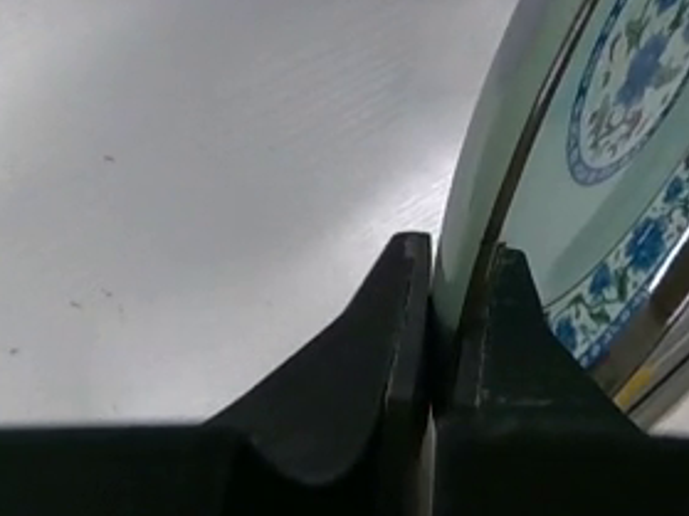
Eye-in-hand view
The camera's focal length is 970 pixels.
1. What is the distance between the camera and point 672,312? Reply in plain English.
The camera is 21.3 cm from point 672,312.
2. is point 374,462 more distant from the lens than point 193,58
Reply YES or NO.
NO
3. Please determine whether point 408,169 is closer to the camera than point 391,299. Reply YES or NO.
NO
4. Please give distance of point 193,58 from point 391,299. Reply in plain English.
approx 27.0 cm
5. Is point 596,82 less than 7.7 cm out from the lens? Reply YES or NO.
NO
